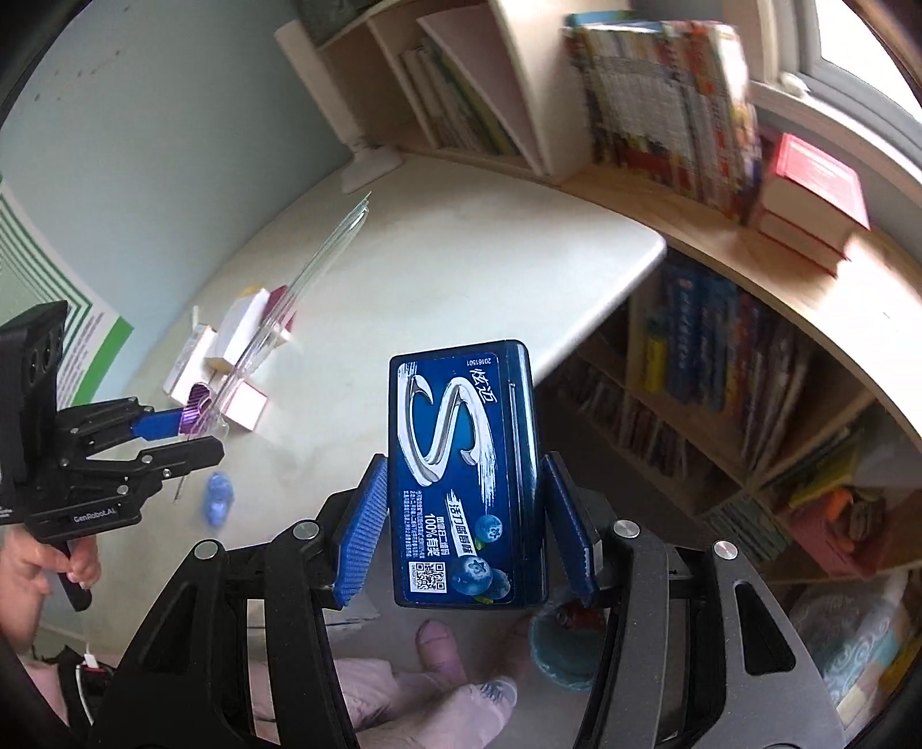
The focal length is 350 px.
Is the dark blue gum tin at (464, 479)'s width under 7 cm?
Yep
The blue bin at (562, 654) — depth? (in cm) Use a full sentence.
The camera is separated from the blue bin at (562, 654) by 51.5 cm.
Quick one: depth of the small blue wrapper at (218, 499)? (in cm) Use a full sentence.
Looking through the camera, the small blue wrapper at (218, 499) is about 25.0 cm away.
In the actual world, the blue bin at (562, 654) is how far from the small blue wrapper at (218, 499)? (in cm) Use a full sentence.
The distance of the blue bin at (562, 654) from the small blue wrapper at (218, 499) is about 65.9 cm.
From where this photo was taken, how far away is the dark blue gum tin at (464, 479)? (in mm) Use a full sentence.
Looking through the camera, the dark blue gum tin at (464, 479) is about 106 mm away.
